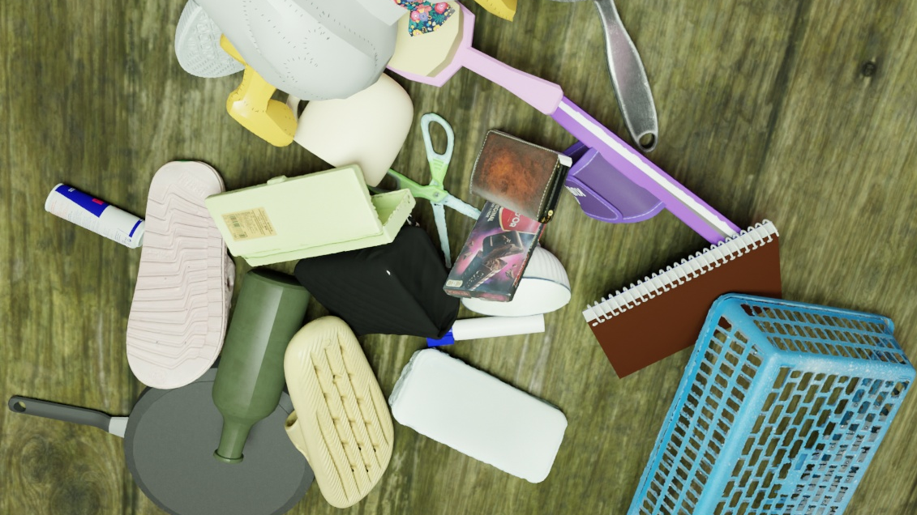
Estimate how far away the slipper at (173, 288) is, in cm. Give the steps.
Edge pixels: (203, 162), (166, 389)
Real size across the view ≈ 24.5 cm
Apparent size = √((203 − 166)² + (389 − 162)²) = 230 px
Focal length ≈ 740 px
Depth = focal length × real size ÷ apparent size = 740 × 24.5 ÷ 230 = 78.8 cm
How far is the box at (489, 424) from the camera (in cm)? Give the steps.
Edge pixels: (399, 377), (557, 453)
Real size across the view ≈ 20.3 cm
Apparent size = √((557 − 399)² + (453 − 377)²) = 175 px
Depth = focal length × real size ÷ apparent size = 740 × 20.3 ÷ 175 = 85.8 cm
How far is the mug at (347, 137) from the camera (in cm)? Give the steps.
Edge pixels: (383, 73), (331, 165)
Real size across the view ≈ 10.4 cm
Apparent size = √((383 − 331)² + (165 − 73)²) = 106 px
Depth = focal length × real size ÷ apparent size = 740 × 10.4 ÷ 106 = 72.6 cm
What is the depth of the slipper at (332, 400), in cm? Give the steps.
Edge pixels: (297, 331), (371, 491)
Real size across the view ≈ 19.8 cm
Apparent size = √((371 − 297)² + (491 − 331)²) = 176 px
Depth = focal length × real size ÷ apparent size = 740 × 19.8 ÷ 176 = 83.2 cm
